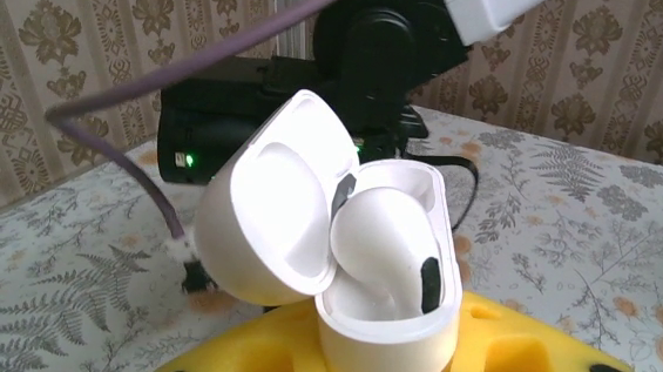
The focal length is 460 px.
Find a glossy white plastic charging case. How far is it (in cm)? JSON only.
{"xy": [264, 210], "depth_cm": 6.2}
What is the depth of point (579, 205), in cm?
55.3
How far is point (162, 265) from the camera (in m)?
0.430
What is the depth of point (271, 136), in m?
0.075
